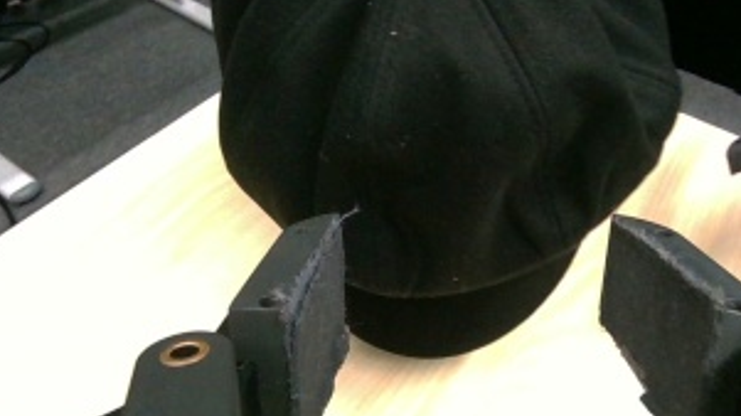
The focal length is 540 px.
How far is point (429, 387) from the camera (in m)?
0.331
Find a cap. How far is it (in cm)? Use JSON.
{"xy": [436, 112], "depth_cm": 18.7}
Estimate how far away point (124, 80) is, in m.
1.502
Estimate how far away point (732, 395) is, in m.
0.074
